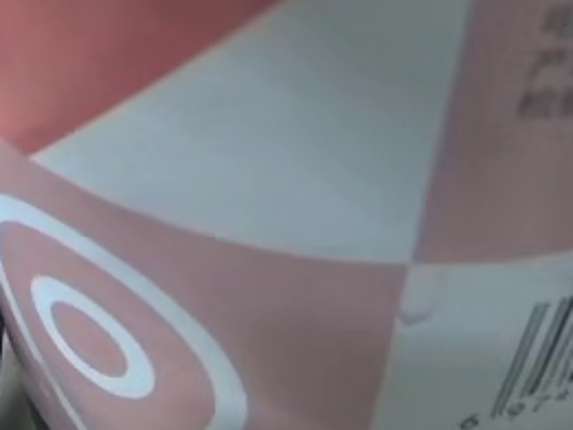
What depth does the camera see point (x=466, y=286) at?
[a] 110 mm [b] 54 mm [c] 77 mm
[b] 54 mm
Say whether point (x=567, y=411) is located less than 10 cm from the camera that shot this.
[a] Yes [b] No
[a] Yes
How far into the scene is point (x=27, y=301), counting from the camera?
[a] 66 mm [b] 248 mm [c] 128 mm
[a] 66 mm
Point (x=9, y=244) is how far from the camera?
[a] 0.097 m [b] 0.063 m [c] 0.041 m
[b] 0.063 m
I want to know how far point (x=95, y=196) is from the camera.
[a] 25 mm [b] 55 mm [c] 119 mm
[b] 55 mm
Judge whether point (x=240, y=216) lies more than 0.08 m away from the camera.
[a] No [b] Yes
[a] No
